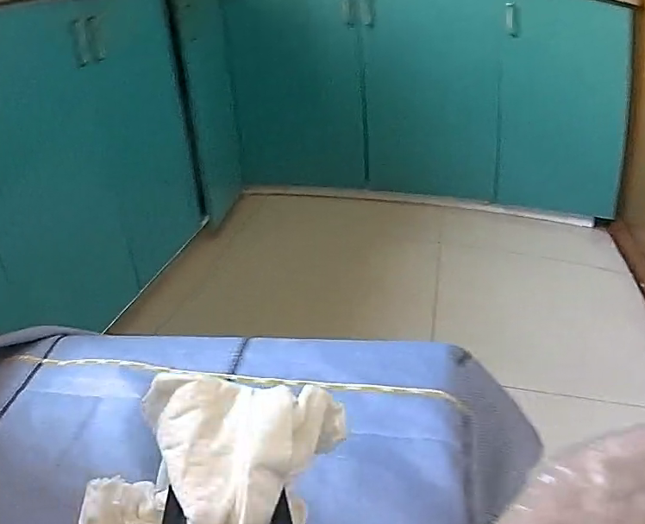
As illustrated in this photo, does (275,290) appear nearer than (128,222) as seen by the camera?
No

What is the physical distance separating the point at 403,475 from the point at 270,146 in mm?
1580

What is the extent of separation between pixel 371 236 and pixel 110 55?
870mm

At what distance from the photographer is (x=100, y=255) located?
104.5cm

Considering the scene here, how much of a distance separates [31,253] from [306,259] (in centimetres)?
76.6

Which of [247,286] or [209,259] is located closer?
[247,286]

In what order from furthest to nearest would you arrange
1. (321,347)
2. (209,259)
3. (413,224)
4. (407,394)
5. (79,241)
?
(413,224) → (209,259) → (79,241) → (321,347) → (407,394)

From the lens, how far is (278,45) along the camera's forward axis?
1.584 meters

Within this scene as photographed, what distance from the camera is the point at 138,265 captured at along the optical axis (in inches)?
47.25

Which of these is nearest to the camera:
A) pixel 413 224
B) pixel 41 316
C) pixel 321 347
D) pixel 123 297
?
pixel 321 347

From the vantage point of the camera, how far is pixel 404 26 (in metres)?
1.484

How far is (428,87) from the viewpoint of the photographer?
1.559 metres

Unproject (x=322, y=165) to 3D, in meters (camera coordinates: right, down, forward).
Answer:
(0.007, -0.321, 1.748)

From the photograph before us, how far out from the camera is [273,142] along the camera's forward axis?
1741mm

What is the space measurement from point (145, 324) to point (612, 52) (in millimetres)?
1551

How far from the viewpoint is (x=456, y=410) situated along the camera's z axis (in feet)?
1.026

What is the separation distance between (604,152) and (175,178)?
51.33 inches

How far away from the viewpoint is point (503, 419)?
0.371 meters

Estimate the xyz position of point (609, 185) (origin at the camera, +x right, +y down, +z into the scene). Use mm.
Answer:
(943, -289, 1553)

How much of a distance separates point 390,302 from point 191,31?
2.949 feet

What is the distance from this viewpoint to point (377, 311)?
1229 mm

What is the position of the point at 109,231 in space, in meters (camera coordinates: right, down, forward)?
(-0.451, -0.076, 1.074)

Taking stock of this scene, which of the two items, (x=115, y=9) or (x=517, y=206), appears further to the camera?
(x=517, y=206)
